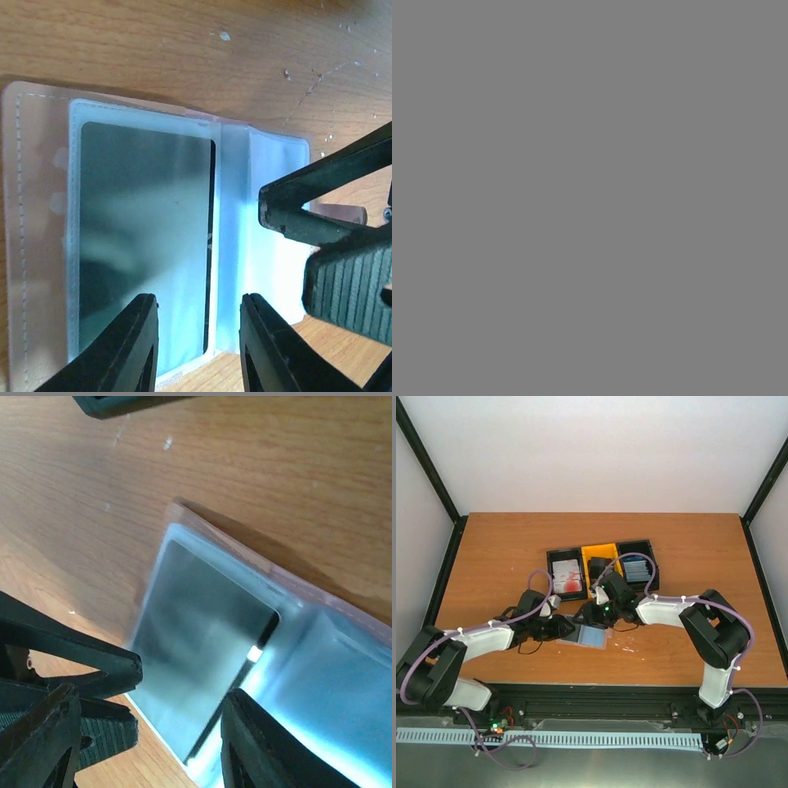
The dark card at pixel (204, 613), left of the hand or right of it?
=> right
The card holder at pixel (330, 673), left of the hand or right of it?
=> right
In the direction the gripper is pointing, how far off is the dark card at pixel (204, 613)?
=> 3.7 centimeters
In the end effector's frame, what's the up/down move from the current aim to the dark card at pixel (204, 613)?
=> 0.8 centimeters up
